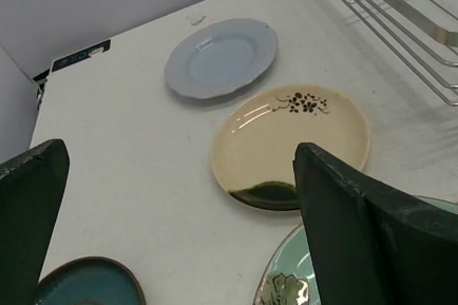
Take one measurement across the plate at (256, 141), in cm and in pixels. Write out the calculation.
Physical size ≈ 15.0 cm
Opposite edges: (222, 186), (353, 103)
Apparent size = √((353 - 222)² + (186 - 103)²) = 155 px
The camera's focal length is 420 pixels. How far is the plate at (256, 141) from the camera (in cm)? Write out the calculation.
Distance from the camera = focal length · physical size / apparent size = 420 · 15.0 / 155 = 40.6 cm
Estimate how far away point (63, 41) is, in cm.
70.2
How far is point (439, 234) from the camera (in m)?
0.065
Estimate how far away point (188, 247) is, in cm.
37.1
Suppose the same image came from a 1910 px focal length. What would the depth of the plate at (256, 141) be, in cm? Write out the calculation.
Distance from the camera = focal length · physical size / apparent size = 1910 · 15.0 / 155 = 184.8 cm
